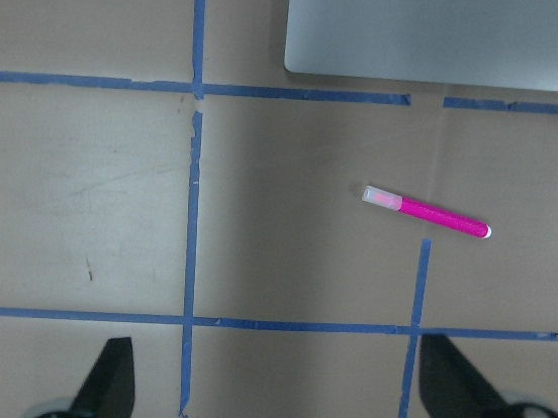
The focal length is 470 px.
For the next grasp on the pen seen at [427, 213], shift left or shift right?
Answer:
The answer is right.
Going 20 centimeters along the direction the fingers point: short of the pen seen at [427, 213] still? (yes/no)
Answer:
yes
